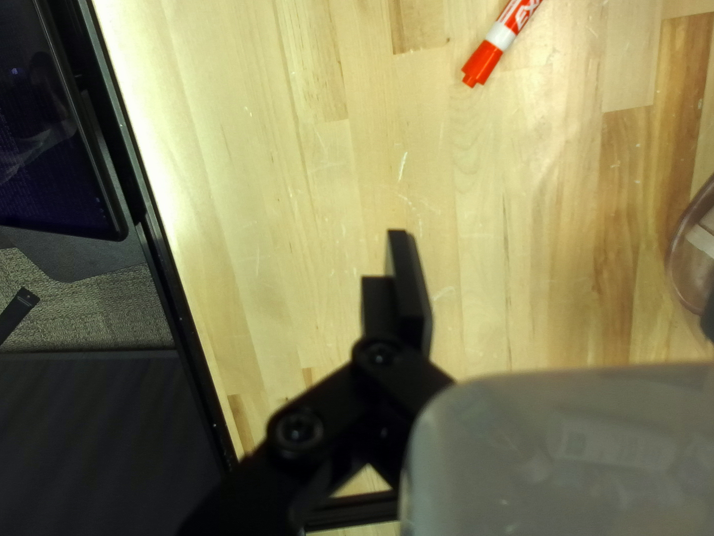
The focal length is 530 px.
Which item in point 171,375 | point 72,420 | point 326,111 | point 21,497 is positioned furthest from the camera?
point 171,375

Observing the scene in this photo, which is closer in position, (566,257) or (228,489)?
(228,489)

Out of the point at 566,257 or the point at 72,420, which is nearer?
the point at 566,257

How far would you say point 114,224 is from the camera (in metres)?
0.369

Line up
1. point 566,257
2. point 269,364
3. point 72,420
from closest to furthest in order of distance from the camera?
point 566,257 → point 269,364 → point 72,420

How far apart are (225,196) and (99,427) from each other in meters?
1.011

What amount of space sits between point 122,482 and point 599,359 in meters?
0.933

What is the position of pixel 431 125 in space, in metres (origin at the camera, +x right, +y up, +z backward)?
(0.052, 0.100, -0.370)

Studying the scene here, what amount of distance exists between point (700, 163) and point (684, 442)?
0.399 meters

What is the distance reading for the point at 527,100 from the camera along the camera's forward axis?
0.366m

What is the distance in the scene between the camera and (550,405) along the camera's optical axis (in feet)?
0.242

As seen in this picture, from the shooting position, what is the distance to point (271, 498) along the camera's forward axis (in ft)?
0.276

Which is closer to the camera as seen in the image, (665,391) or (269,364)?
(665,391)

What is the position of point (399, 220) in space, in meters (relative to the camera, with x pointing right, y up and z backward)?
(0.032, 0.036, -0.398)

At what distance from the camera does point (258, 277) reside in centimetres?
41.3

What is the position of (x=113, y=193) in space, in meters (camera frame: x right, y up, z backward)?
(-0.169, 0.052, -0.360)

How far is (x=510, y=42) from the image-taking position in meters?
0.337

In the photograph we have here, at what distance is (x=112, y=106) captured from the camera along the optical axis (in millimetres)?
350

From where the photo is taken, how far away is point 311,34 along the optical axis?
13.36 inches

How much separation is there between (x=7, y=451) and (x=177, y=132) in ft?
3.598

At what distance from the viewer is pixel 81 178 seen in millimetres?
358

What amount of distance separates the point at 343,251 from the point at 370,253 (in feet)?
0.068

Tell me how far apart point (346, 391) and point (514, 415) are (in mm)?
37
